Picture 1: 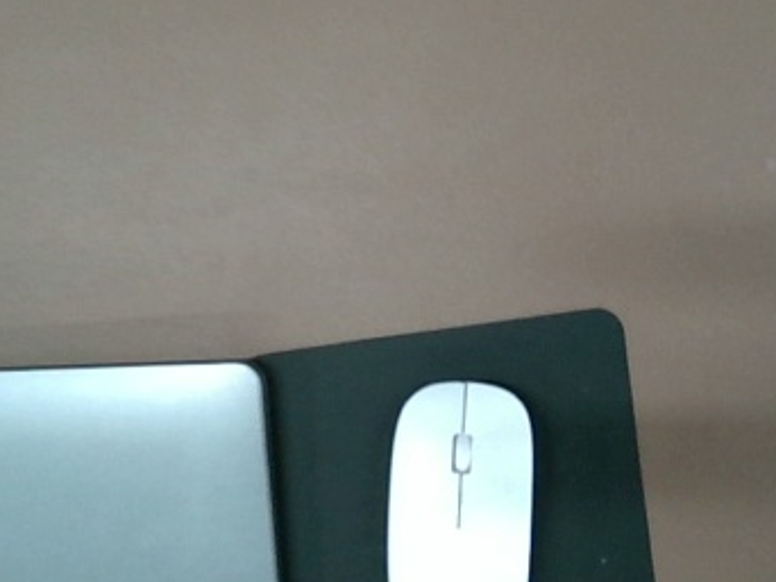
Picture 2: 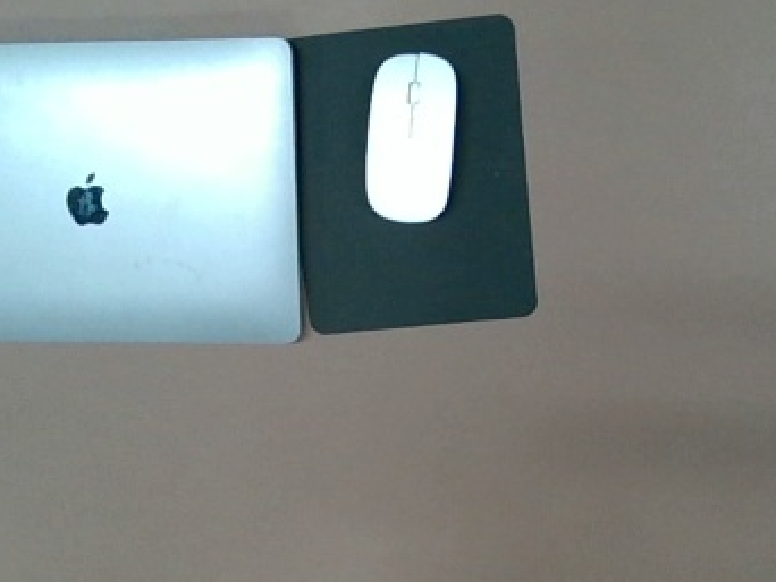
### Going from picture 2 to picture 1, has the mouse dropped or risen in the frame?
dropped

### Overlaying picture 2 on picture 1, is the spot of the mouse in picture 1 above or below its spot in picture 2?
below

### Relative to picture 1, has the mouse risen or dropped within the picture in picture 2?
risen

